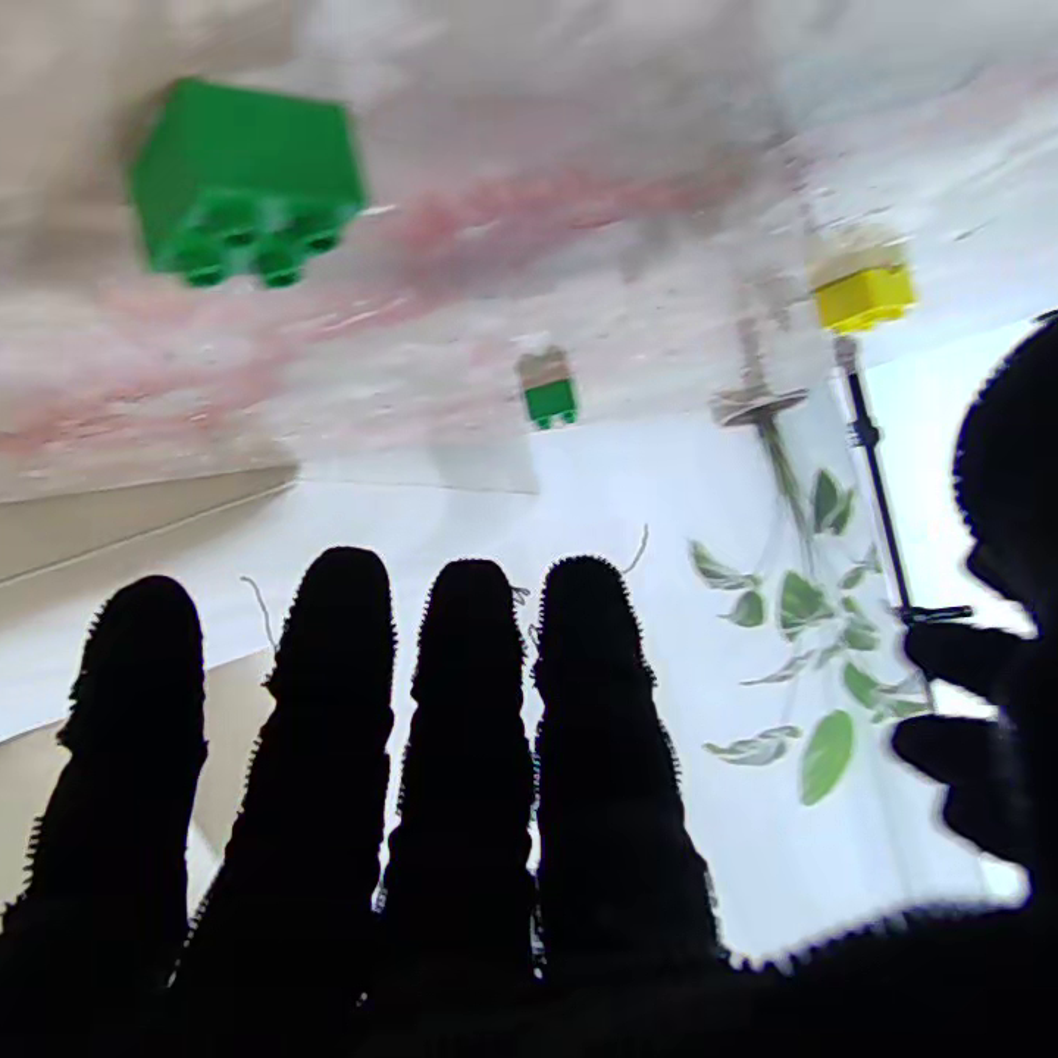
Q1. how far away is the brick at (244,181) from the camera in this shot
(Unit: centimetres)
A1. Around 13.0 cm.

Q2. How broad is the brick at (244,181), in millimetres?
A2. The brick at (244,181): about 44 mm.

